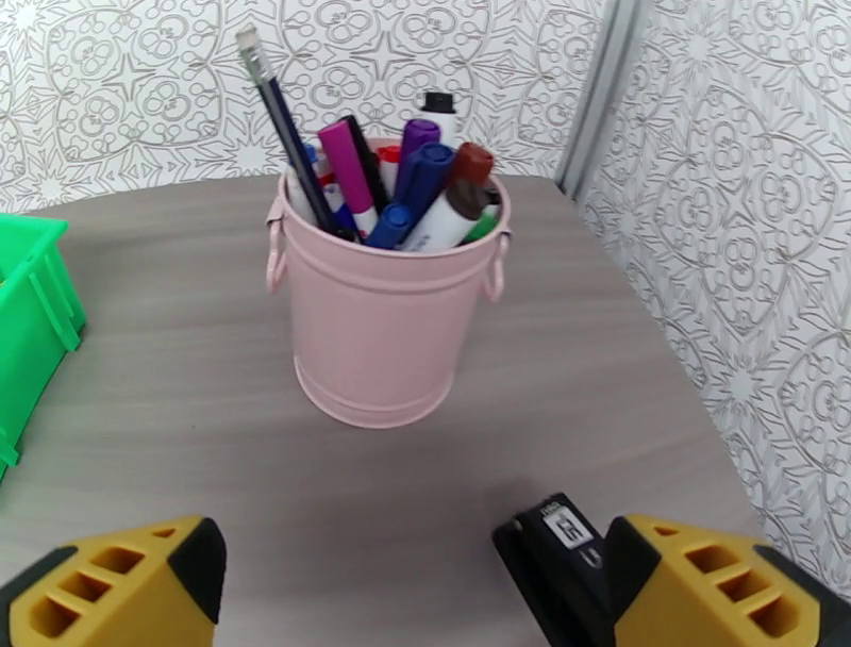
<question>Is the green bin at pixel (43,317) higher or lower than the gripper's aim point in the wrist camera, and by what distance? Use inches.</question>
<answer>up by 0.2 inches</answer>
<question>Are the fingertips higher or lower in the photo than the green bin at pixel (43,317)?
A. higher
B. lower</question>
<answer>B.</answer>
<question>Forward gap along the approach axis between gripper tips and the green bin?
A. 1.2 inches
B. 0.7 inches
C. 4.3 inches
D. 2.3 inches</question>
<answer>C.</answer>
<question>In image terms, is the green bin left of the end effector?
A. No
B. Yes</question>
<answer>B.</answer>
